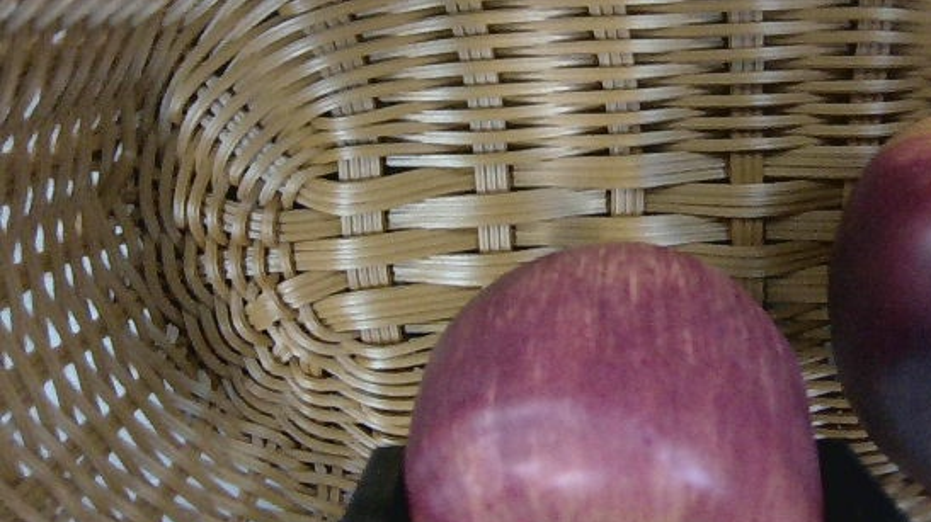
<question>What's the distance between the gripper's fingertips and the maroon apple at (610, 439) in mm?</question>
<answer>49 mm.</answer>
